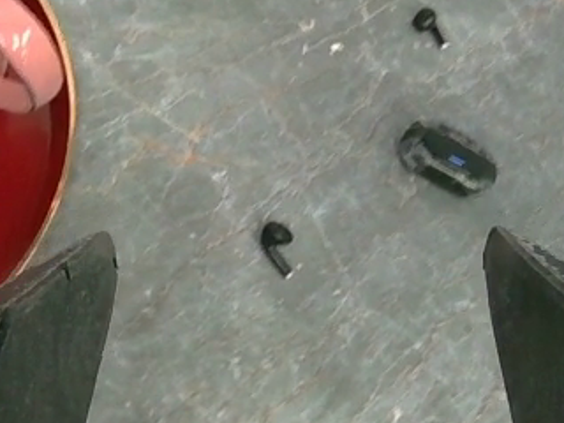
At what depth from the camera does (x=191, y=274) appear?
37.3 centimetres

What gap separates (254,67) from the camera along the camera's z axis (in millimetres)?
430

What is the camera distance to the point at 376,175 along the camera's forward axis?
0.433 m

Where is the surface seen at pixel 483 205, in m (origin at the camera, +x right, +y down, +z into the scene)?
(0.133, -0.004, 0.453)

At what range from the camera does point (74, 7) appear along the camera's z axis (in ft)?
1.324

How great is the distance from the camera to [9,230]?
34.5 cm

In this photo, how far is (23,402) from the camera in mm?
106

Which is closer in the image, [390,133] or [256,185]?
[256,185]

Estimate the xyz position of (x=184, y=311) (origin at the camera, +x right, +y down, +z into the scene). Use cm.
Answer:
(-5.1, 5.1, 36.6)

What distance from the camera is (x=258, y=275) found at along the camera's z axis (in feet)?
1.265

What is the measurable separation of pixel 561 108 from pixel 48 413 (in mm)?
478

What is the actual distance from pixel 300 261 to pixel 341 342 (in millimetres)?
50

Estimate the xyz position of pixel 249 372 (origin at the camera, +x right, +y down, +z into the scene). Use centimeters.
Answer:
(-1.7, 8.3, 36.6)

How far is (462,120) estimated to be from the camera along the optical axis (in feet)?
1.550

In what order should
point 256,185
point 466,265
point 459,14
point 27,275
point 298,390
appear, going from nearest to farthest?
point 27,275, point 298,390, point 256,185, point 466,265, point 459,14

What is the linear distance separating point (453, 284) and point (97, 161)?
223 mm

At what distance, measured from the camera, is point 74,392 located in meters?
0.128

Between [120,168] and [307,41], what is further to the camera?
[307,41]

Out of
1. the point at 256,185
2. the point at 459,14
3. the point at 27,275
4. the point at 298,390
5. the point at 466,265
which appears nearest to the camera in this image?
the point at 27,275

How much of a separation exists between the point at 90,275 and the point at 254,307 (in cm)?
24.7

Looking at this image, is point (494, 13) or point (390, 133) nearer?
point (390, 133)

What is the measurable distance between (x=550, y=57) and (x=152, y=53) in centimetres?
31.1

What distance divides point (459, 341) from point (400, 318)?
1.56 inches
